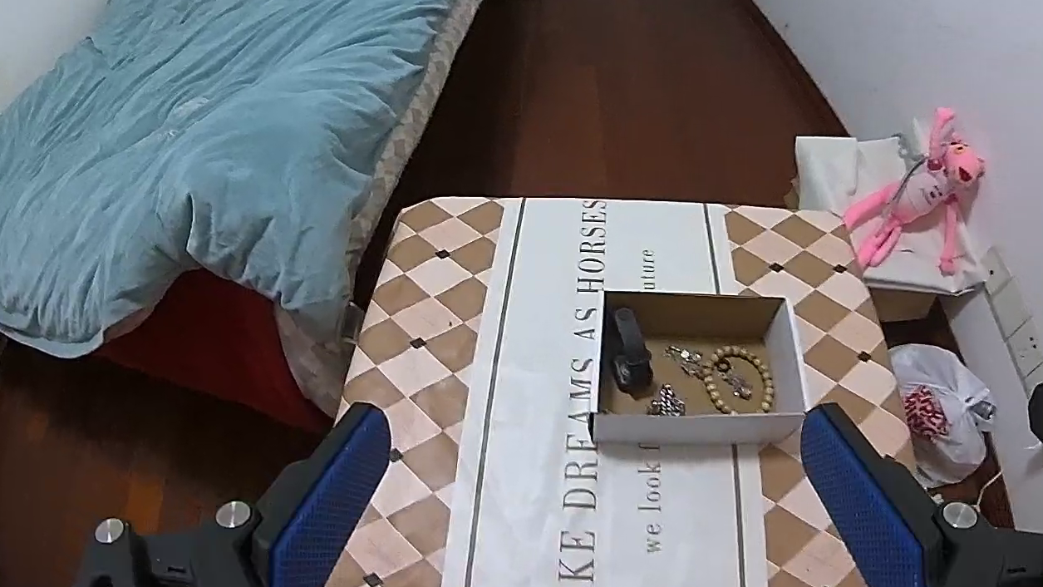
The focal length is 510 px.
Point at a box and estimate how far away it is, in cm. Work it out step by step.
Location: (696, 323)
Endpoints: (697, 444), (698, 294)
Span in the image = sqrt((698 - 697)^2 + (444 - 294)^2) = 150 px
Physical span ≈ 13.8 cm
Depth = focal length * physical span / span in the image = 510 * 13.8 / 150 = 46.9 cm
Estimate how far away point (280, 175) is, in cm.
48.0
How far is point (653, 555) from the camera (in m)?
0.37
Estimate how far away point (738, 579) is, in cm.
35.4
